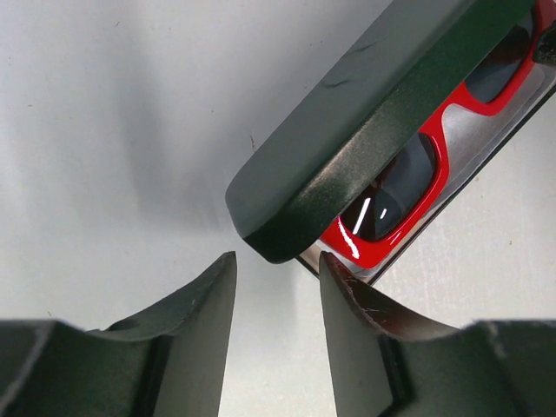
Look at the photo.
<question>Is distance camera to the point at (x=353, y=126) smaller than 60 mm?</question>
<answer>no</answer>
<question>Which is the more faraway one, the point at (x=420, y=56) or the point at (x=479, y=393)?</question>
<answer>point at (x=420, y=56)</answer>
<question>Depth to the point at (x=7, y=119), please. (Unit: millimeters) Number only.</question>
<answer>148</answer>
<question>Which has the larger distance to the camera, the point at (x=214, y=295) or the point at (x=26, y=125)?</question>
<answer>point at (x=26, y=125)</answer>
<question>Camera distance of the point at (x=299, y=363), in millimeters? Number only.</question>
<answer>180</answer>
<question>Next, the distance between the point at (x=299, y=363) and the point at (x=214, y=295). (Unit: millimeters) Number only.</question>
<answer>103</answer>
<question>What distance separates the point at (x=353, y=126) from the point at (x=479, y=393), in millimeters? Number only.</question>
<answer>64</answer>
